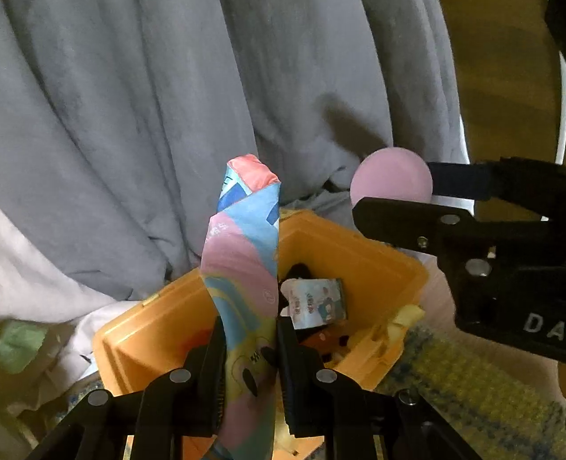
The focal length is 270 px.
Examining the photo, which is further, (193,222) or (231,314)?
(193,222)

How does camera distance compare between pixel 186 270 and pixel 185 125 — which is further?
pixel 186 270

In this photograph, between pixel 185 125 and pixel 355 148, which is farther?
pixel 355 148

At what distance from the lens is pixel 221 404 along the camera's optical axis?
71 mm

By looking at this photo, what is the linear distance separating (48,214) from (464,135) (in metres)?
0.623

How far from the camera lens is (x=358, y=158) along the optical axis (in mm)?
441

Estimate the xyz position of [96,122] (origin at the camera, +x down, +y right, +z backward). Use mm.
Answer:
(-110, -175, -204)

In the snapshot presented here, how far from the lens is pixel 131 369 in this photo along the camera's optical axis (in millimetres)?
213

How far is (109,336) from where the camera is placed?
213mm

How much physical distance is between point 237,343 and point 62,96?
10.39 inches

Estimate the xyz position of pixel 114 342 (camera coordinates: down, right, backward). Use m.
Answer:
(0.109, -0.165, -0.215)

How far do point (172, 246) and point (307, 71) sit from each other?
0.281 meters

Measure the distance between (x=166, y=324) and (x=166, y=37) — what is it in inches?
11.57

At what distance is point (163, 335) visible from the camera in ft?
0.835

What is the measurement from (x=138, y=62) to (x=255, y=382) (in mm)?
300

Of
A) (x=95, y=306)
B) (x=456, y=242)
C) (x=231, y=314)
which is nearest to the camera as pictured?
(x=456, y=242)

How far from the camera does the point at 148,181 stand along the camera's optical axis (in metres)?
0.276

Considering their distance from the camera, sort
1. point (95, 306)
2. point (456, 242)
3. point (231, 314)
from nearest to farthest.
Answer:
point (456, 242) → point (231, 314) → point (95, 306)

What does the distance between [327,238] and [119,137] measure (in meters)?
0.255

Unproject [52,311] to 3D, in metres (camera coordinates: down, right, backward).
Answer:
(0.107, -0.317, -0.265)

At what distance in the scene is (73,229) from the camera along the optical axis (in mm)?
229

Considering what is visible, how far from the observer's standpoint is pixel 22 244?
0.240 m

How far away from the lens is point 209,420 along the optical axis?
0.195ft
